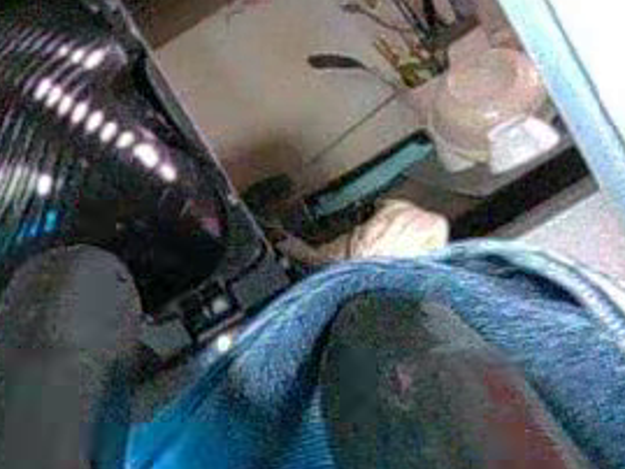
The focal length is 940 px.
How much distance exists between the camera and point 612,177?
400mm

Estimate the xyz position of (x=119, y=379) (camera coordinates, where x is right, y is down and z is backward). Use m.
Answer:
(-0.018, 0.013, -0.085)

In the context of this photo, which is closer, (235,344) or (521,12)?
(235,344)

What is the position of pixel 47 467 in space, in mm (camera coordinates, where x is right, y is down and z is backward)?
(-18, 16, -64)

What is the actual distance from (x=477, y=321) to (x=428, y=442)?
28 millimetres

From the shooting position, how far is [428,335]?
91 mm

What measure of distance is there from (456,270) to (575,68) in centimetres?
29.1

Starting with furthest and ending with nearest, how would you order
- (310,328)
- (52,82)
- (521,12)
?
(52,82) → (521,12) → (310,328)

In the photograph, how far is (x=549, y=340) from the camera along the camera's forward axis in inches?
3.79

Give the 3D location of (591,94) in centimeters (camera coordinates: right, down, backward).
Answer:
(10.4, -5.4, -38.2)

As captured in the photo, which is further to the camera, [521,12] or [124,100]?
[124,100]

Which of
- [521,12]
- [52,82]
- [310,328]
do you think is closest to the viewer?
[310,328]

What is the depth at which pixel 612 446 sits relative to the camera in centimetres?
8.8

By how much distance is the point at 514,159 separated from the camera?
1162 millimetres

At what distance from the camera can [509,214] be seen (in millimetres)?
1102

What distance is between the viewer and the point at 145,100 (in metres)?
0.730

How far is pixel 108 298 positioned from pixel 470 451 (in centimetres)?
4.2

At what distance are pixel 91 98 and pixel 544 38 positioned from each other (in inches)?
15.80

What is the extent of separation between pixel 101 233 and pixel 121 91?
111mm

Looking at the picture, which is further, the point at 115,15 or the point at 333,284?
the point at 115,15

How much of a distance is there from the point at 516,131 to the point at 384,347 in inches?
43.53

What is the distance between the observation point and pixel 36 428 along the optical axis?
0.067 m

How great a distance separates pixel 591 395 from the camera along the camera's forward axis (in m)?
0.091
